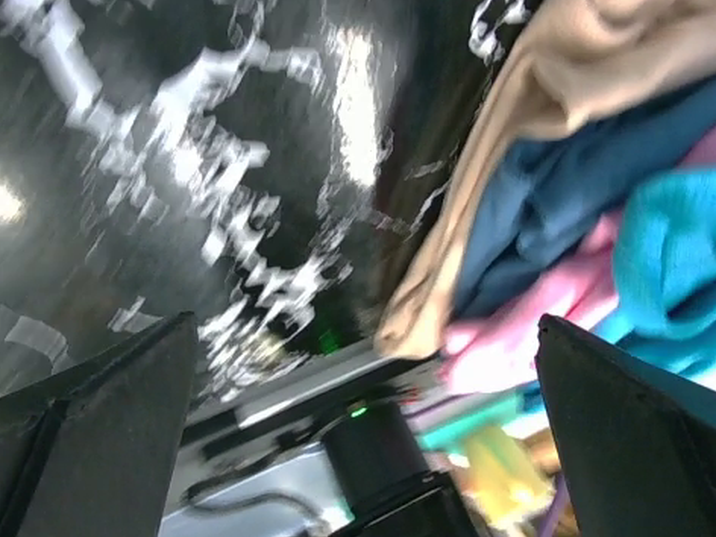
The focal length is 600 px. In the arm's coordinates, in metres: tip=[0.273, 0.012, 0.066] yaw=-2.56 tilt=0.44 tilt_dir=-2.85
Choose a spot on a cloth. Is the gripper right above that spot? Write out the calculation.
Cloth: pixel (656, 11)
Going straight down, the gripper lands at: (277, 161)
Gap right in the image: about 0.123 m
Gap up in the image: about 0.023 m
Image right, in the arm's axes = (cos(yaw), sin(yaw)) = (cos(-2.56), sin(-2.56)) = (-0.836, -0.549)
Image up, in the arm's axes = (-sin(yaw), cos(yaw)) = (0.549, -0.836)
Move = gap right * image right + gap up * image up = 0.123 * (-0.836, -0.549) + 0.023 * (0.549, -0.836) = (-0.090, -0.087) m
Goal = tip + move = (0.273, 0.012) + (-0.090, -0.087) = (0.183, -0.075) m
Length of the move = sqrt((-0.090)^2 + (-0.087)^2) = 0.125 m
Lined up (within 0.02 m)? 0.125 >= 0.02, so no
